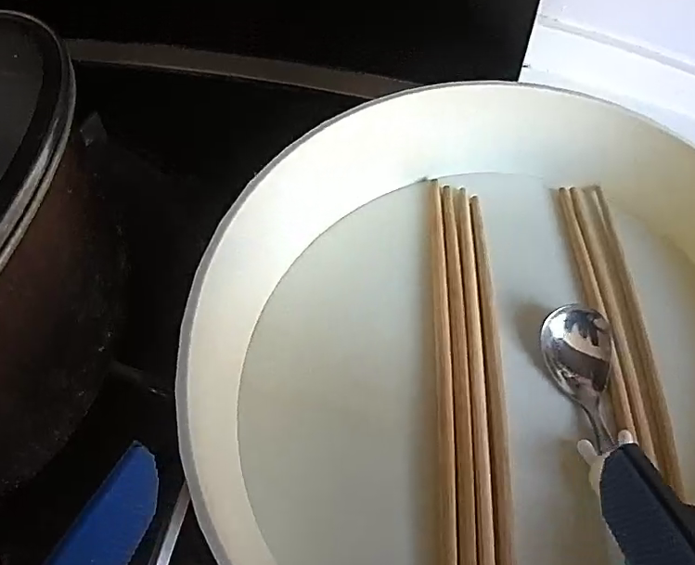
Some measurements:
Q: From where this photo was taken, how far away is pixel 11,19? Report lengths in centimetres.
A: 17.2 centimetres
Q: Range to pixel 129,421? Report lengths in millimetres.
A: 204 millimetres
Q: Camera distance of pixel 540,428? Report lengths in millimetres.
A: 229 millimetres
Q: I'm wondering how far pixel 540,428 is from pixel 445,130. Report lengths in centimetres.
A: 15.1 centimetres
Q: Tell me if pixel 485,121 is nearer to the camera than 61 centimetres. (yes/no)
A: Yes
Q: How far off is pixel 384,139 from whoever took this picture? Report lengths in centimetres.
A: 26.8 centimetres
